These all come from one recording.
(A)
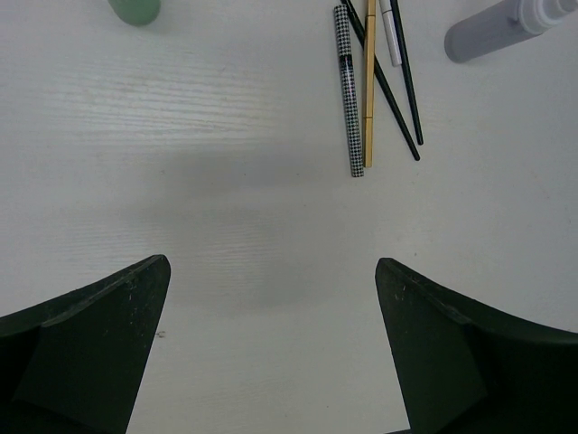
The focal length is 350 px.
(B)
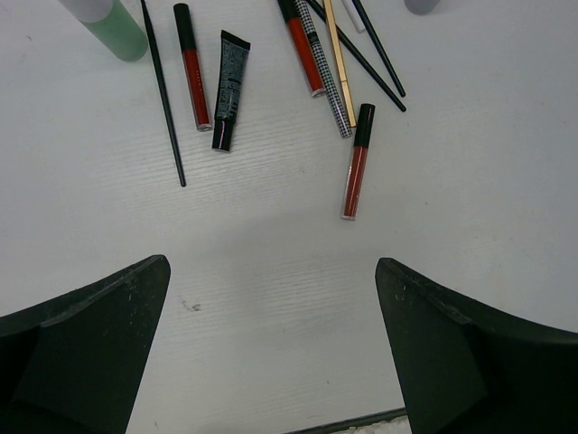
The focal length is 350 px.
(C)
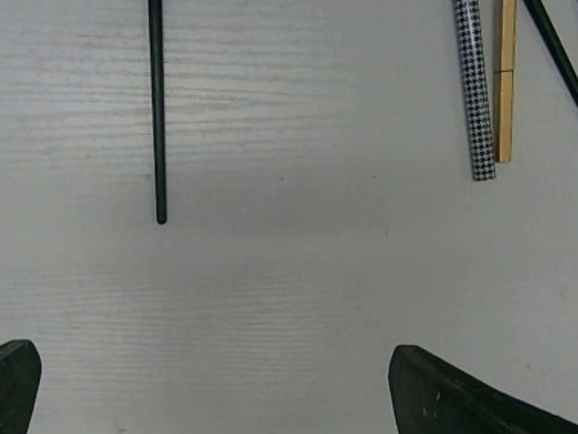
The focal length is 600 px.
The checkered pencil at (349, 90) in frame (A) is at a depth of 271 mm.
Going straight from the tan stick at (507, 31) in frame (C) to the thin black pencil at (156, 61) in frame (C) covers 151 mm.
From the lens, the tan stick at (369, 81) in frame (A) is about 271 mm away.
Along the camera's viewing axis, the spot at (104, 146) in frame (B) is 302 mm out.
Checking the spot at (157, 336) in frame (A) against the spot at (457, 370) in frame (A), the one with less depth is the spot at (457, 370) in frame (A).
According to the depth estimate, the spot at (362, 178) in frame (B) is 317 mm from the camera.
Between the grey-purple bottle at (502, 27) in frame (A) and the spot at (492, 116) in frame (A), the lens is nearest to the grey-purple bottle at (502, 27) in frame (A).
